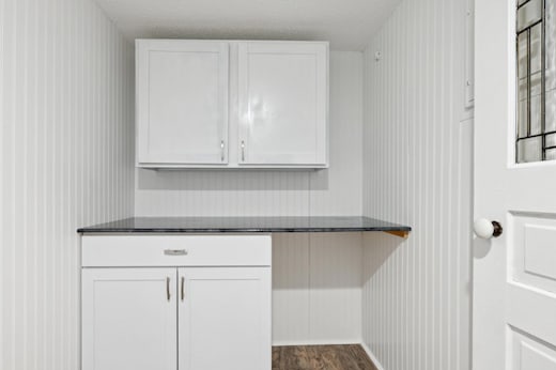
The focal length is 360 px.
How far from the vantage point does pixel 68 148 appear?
1.67m

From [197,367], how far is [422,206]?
1394mm

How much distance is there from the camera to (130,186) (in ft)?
8.33

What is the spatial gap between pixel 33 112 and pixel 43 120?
0.06m

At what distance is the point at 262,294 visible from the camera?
1.87 meters

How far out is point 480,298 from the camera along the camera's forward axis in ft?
3.37

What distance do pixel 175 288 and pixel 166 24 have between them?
1570 mm

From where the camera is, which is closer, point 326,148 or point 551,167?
point 551,167

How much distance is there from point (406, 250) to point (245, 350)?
3.26 feet

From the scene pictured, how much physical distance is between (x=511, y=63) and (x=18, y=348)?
1845 mm

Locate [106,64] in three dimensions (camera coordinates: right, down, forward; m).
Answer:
(-1.02, -0.71, 2.12)

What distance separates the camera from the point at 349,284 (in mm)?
2699

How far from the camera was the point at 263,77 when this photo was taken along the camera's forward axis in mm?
2275

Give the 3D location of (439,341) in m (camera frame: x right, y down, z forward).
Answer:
(0.70, 0.67, 1.57)

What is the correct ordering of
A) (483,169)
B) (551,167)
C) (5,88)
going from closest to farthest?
(551,167)
(483,169)
(5,88)

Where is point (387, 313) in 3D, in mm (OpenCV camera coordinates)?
(655, 774, 2173)

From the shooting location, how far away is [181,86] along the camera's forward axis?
222cm

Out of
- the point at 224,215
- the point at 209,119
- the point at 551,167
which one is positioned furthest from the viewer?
the point at 224,215

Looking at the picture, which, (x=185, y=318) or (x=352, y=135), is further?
(x=352, y=135)

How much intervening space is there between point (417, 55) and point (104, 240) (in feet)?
5.97

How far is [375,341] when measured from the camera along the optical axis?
2362 mm

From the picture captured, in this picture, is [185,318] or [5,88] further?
[185,318]

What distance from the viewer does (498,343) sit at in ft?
3.11
